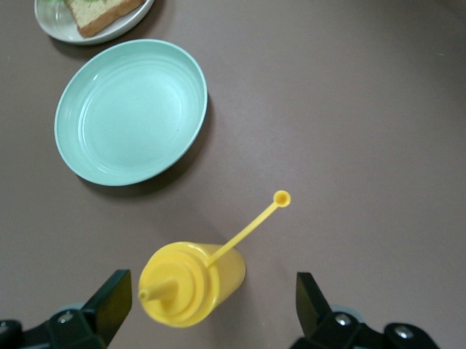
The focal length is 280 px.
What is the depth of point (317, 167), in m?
0.309
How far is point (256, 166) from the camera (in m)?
0.321
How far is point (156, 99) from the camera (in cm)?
36.4
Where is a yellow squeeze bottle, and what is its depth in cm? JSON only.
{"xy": [188, 278], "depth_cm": 15.0}
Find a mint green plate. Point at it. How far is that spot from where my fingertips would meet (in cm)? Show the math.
Where the fingertips would meet: pixel (216, 278), depth ≈ 16.4 cm
Mint green plate: pixel (132, 109), depth ≈ 36.5 cm
Ahead = object depth - fingertip depth = 36.5 - 16.4 = 20.1 cm
Right of the fingertips ≈ -12.3 cm
Down from the fingertips ≈ -14.6 cm
Straight-line distance = sqrt(ahead^2 + right^2 + down^2) = sqrt(20.1^2 + (-12.3)^2 + (-14.6)^2) = 27.7 cm
